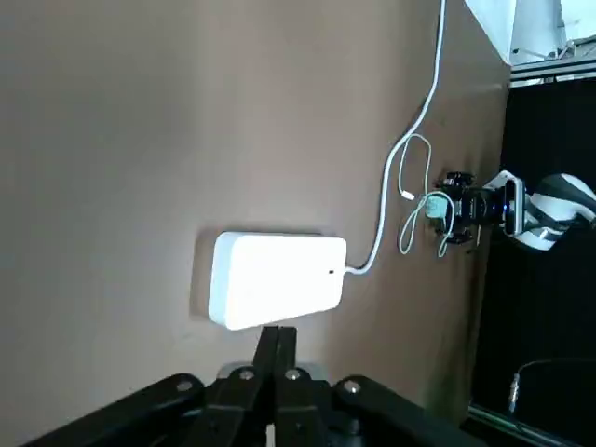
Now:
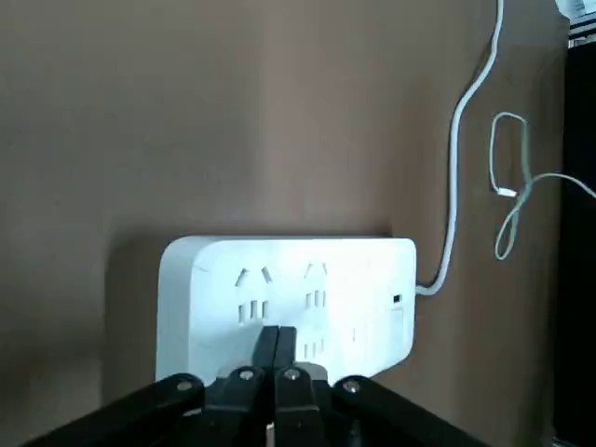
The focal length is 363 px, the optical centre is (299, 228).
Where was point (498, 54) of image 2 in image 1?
[430, 107]
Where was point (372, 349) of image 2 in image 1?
[312, 297]
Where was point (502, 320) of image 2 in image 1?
[421, 300]
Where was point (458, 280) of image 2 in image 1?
[383, 267]
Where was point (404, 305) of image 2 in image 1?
[335, 276]
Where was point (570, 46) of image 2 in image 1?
[512, 86]
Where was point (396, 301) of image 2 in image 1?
[330, 273]
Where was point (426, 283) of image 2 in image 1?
[357, 266]
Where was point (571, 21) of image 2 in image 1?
[512, 68]
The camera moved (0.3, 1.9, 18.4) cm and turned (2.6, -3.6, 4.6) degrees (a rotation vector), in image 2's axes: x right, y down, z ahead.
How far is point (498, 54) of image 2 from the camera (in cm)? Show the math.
In image 1: (430, 107)
Lens distortion: small
Without the rotation = (430, 107) rotated by (-2.6, 3.6, -4.6) degrees = (445, 111)
Parallax in y = 111 - 54 = 57 px
Pixels from centre = 111 - 228 = -117 px
Depth = (focal length * move down - pixels from centre * move ahead) / parallax = (363 * 1.9 - (-117) * 18.4) / 57 = (689.7 - (-2152.8)) / 57 = 2842.5 / 57 = 49.9 cm
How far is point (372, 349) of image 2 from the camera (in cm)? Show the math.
In image 1: (312, 297)
Lens distortion: small
Without the rotation = (312, 297) rotated by (-2.6, 3.6, -4.6) degrees = (341, 312)
Parallax in y = 312 - 349 = -37 px
Pixels from centre = 312 - 228 = 84 px
Depth = (focal length * move down - pixels from centre * move ahead) / parallax = (363 * 1.9 - 84 * 18.4) / (-37) = (689.7 - 1545.6) / (-37) = -855.9 / (-37) = 23.1 cm
